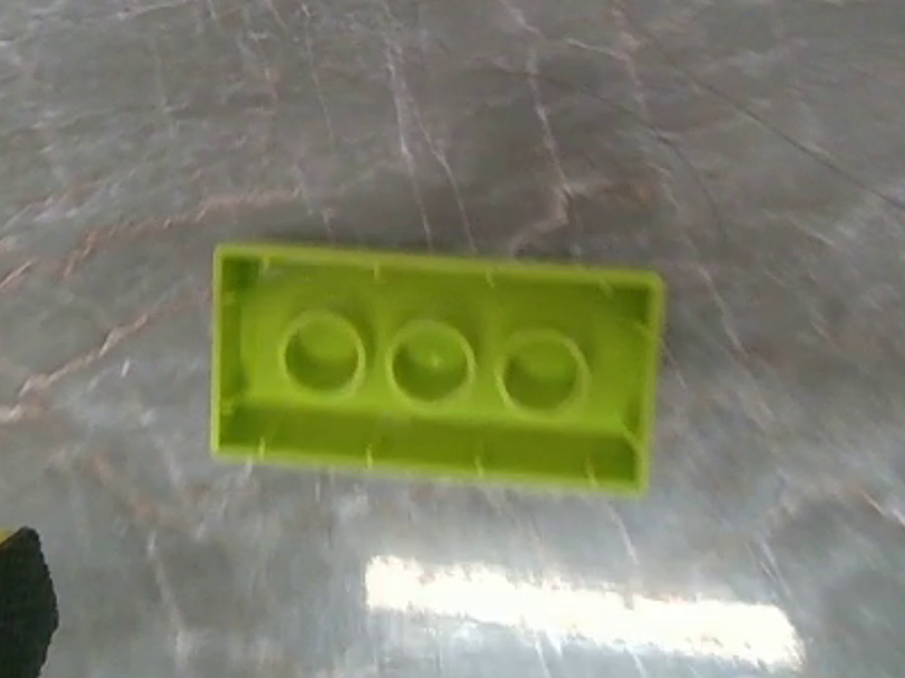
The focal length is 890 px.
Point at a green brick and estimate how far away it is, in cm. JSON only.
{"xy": [472, 370], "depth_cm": 12.8}
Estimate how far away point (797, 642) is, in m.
0.140
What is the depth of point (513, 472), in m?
0.128
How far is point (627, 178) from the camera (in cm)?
13.4
